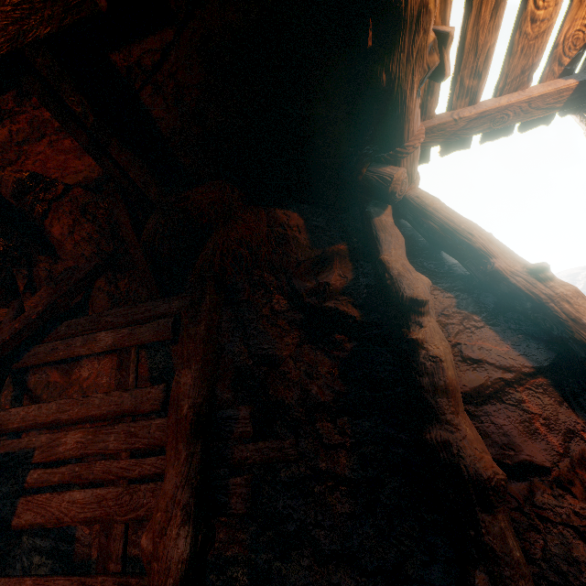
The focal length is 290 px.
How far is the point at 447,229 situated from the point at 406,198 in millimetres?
599

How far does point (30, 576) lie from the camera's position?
223 centimetres

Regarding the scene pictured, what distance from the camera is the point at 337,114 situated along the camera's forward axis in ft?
8.84

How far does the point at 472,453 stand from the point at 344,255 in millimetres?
2127

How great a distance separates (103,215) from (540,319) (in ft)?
14.8

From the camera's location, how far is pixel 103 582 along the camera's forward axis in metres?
2.07

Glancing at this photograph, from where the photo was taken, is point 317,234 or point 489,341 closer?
point 489,341

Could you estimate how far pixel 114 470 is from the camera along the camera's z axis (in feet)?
8.16

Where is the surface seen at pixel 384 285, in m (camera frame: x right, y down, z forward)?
(0.88, -0.08, 2.84)

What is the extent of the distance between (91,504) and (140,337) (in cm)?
145

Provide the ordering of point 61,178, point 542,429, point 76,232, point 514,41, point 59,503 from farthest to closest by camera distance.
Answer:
1. point 76,232
2. point 61,178
3. point 514,41
4. point 59,503
5. point 542,429

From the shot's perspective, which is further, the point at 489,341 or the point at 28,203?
the point at 28,203

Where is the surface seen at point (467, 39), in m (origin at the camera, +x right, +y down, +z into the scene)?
(1.54, -2.24, 2.59)

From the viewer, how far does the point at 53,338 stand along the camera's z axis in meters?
3.47

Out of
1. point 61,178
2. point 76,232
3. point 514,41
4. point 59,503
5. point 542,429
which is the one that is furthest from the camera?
point 76,232

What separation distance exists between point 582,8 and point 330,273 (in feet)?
10.1

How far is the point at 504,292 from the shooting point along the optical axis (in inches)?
100

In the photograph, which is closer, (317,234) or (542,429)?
(542,429)

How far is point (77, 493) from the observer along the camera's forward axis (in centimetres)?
247

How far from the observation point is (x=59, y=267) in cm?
379

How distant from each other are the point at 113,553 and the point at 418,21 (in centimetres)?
448

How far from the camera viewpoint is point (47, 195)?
3125 mm

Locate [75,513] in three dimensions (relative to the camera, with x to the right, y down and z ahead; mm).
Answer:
(-1770, 1792, 2385)
